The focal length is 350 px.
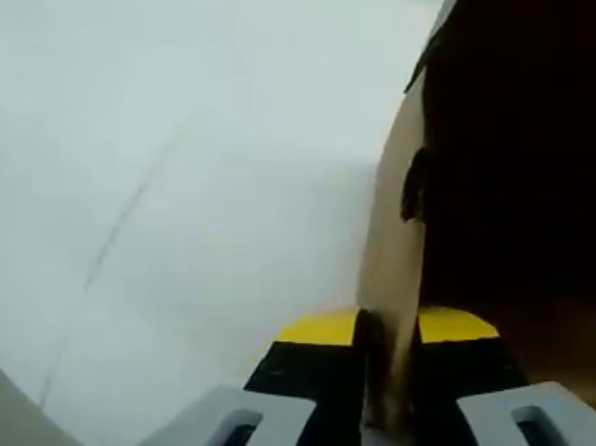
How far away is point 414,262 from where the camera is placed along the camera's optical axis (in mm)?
98

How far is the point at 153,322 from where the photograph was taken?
0.547 ft

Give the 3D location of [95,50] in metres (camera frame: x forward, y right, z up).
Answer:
(0.252, -0.192, 0.138)

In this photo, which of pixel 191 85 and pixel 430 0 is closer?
pixel 191 85

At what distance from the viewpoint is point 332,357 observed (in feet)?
0.285

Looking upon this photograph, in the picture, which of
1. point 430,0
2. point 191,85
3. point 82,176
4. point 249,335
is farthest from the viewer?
point 430,0

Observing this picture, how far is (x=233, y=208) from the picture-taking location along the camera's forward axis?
198 millimetres

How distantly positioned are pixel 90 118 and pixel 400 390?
0.826ft

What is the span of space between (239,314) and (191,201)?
69mm

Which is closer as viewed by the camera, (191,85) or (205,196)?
(205,196)

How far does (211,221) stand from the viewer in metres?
0.193

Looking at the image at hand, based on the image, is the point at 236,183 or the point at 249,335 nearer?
the point at 249,335

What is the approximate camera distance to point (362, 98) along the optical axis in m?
0.241

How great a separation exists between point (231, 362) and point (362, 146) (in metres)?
0.153

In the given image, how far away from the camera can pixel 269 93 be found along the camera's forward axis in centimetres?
23.8

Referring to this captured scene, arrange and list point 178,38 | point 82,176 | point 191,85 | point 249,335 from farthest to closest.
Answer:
point 178,38 → point 191,85 → point 82,176 → point 249,335

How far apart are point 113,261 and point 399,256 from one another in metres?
0.153

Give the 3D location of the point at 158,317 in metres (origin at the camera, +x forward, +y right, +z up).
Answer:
(0.168, -0.073, -0.050)

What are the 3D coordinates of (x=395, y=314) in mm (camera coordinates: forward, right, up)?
(103, 29, -29)

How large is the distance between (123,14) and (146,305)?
0.282m

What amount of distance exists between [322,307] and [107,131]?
18.1 centimetres

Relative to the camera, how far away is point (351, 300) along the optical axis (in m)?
0.177

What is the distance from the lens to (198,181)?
20.3cm
